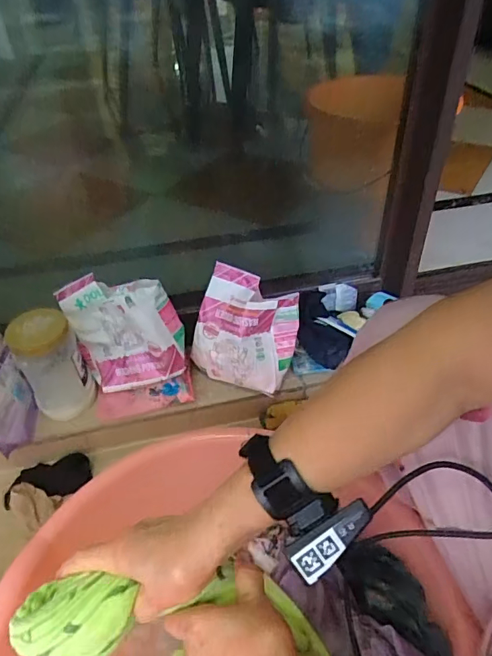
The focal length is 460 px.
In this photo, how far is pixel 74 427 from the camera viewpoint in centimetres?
79.5

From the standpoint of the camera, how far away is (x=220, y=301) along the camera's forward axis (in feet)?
2.639

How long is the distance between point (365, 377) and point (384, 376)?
1.2cm

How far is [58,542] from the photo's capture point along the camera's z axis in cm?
53.9

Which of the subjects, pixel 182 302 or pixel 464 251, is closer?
pixel 182 302

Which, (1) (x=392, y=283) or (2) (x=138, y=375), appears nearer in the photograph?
(2) (x=138, y=375)

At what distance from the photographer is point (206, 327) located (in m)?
0.805

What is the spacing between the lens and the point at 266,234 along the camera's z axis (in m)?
1.164

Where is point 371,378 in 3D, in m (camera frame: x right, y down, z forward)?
(0.084, 0.034, 0.309)

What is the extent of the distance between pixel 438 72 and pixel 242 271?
0.410m

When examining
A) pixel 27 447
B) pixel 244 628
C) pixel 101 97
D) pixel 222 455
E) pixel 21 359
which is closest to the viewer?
pixel 244 628

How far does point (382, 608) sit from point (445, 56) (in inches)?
27.64

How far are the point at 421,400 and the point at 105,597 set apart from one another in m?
0.276

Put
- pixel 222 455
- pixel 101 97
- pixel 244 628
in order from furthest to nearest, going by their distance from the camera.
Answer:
1. pixel 101 97
2. pixel 222 455
3. pixel 244 628

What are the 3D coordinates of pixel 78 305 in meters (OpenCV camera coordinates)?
(-0.276, -0.037, 0.764)

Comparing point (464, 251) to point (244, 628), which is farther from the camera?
point (464, 251)

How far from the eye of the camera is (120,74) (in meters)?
1.962

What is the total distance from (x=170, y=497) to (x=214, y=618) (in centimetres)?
27.3

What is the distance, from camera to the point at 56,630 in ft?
1.144

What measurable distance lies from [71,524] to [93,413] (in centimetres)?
28.0

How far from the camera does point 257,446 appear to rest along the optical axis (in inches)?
13.51

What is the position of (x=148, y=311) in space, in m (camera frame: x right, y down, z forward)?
(-0.153, -0.026, 0.731)

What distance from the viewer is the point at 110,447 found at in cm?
82.5
